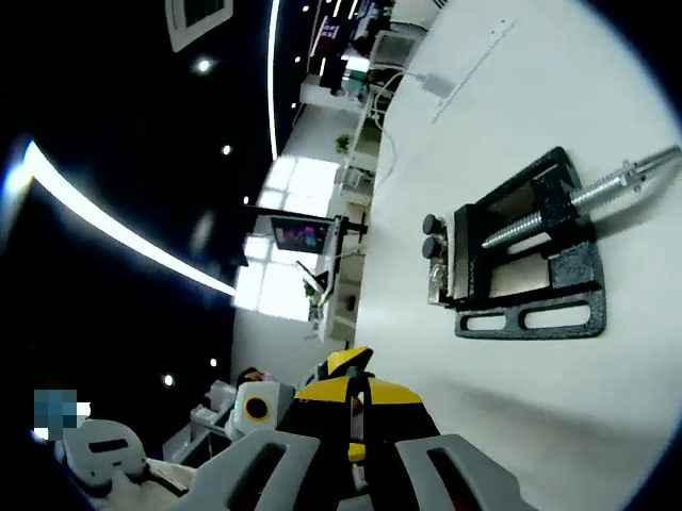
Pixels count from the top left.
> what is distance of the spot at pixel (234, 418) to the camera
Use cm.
approx. 17.2 centimeters
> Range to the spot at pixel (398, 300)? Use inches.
approx. 15.7 inches
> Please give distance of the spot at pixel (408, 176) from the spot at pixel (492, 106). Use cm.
approx. 28.0 centimeters
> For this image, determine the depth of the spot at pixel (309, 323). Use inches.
approx. 167.3 inches
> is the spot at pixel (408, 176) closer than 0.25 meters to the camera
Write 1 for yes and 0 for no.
0
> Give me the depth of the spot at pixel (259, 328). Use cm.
approx. 407.6 centimeters
